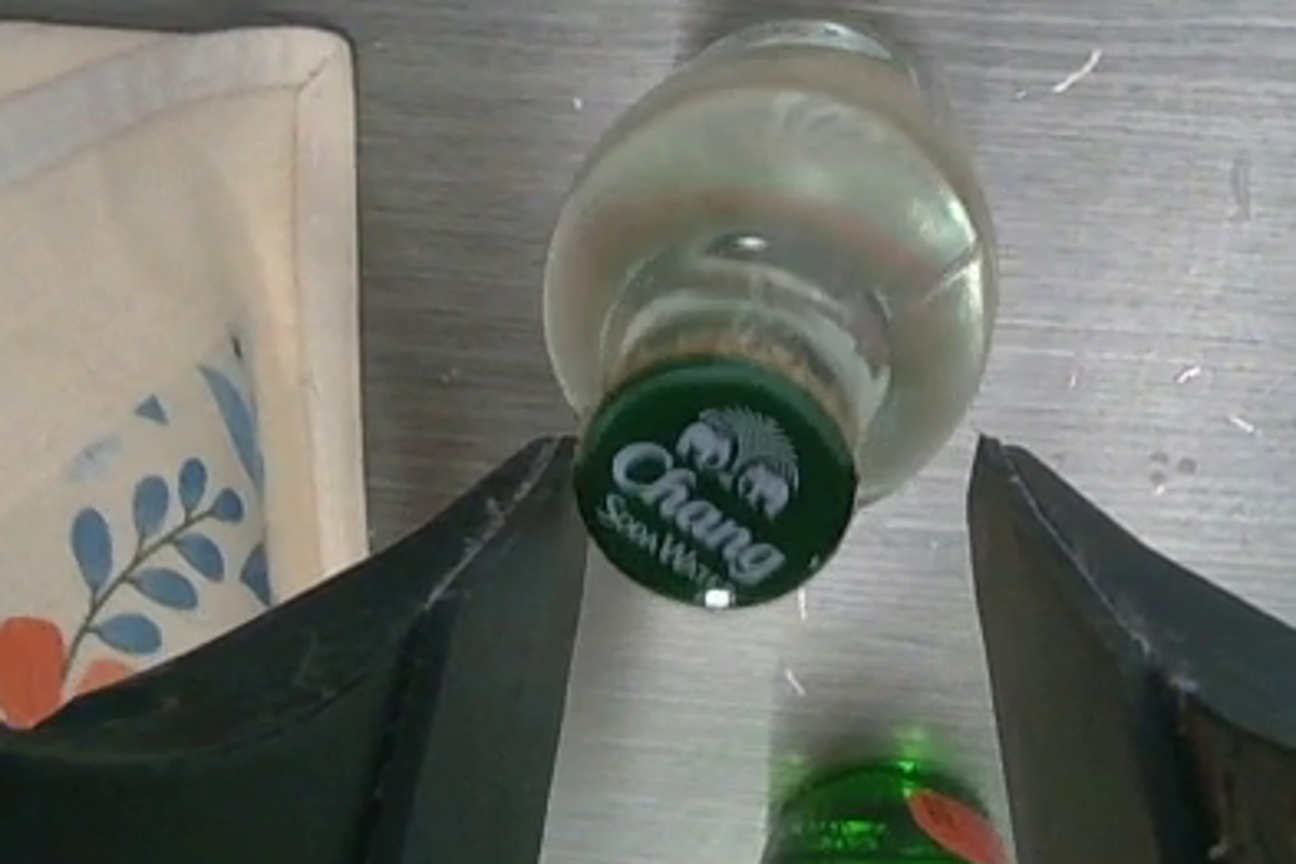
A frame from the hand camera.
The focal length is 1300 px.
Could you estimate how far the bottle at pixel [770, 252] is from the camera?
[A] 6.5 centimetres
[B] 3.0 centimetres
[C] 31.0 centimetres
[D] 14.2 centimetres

[D] 14.2 centimetres

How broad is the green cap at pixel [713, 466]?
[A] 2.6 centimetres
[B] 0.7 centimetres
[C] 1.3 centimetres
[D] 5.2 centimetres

[A] 2.6 centimetres

